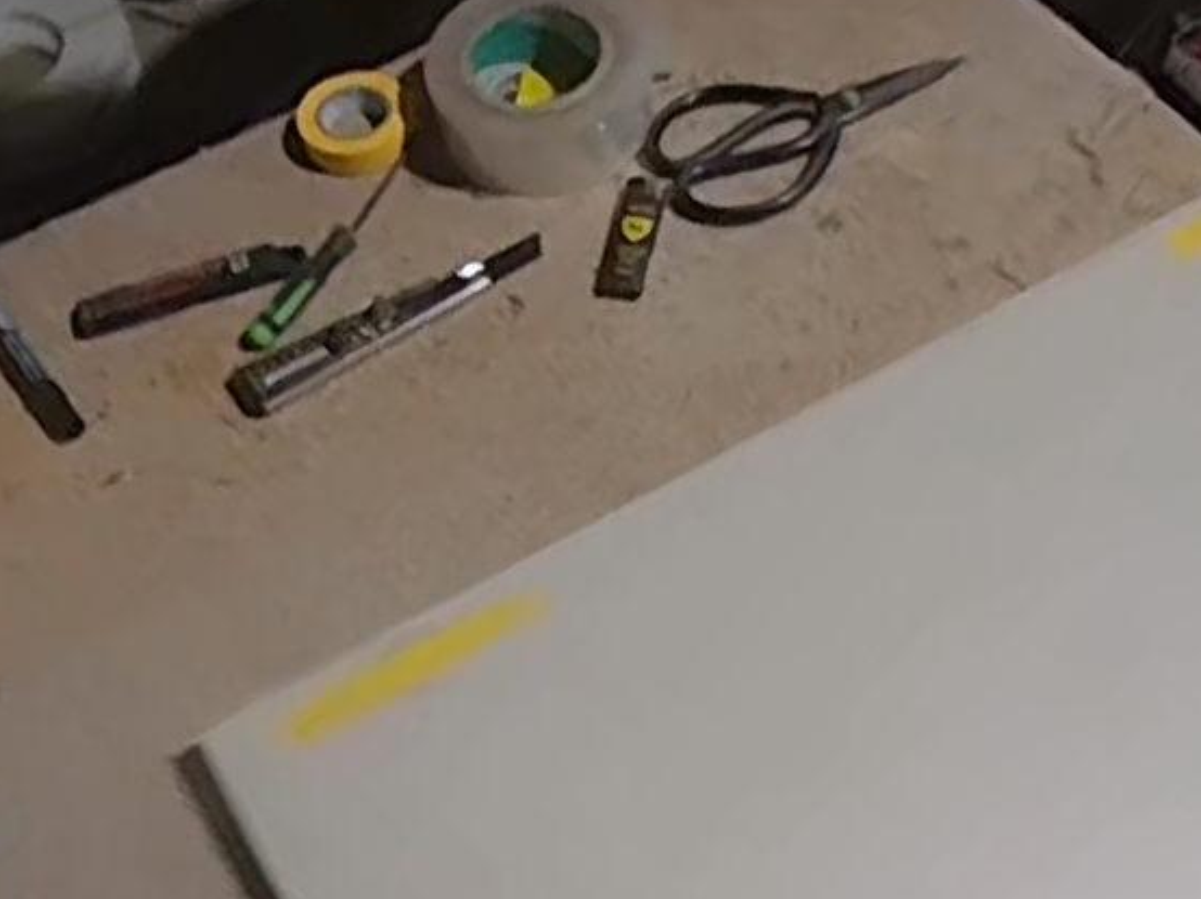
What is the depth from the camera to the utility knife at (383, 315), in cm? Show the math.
Edges: (232, 402), (537, 233)
Actual span parallel to the image plane ≈ 18.8 cm
Span in the image = √((537 − 232)² + (402 − 233)²) = 349 px
Focal length ≈ 1370 px
Distance from the camera = focal length × actual span ÷ span in the image = 1370 × 18.8 ÷ 349 = 73.8 cm
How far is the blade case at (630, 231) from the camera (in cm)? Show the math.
Edges: (648, 176), (613, 302)
Actual span parallel to the image plane ≈ 7.2 cm
Span in the image = √((648 − 613)² + (302 − 176)²) = 131 px
Distance from the camera = focal length × actual span ÷ span in the image = 1370 × 7.2 ÷ 131 = 75.3 cm
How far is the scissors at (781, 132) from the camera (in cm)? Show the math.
Edges: (659, 112), (943, 80)
Actual span parallel to the image plane ≈ 16.6 cm
Span in the image = √((943 − 659)² + (112 − 80)²) = 286 px
Distance from the camera = focal length × actual span ÷ span in the image = 1370 × 16.6 ÷ 286 = 79.5 cm
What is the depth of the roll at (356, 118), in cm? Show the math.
Edges: (292, 124), (406, 124)
Actual span parallel to the image plane ≈ 6.7 cm
Span in the image = 406 − 292 = 114 px
Distance from the camera = focal length × actual span ÷ span in the image = 1370 × 6.7 ÷ 114 = 80.5 cm
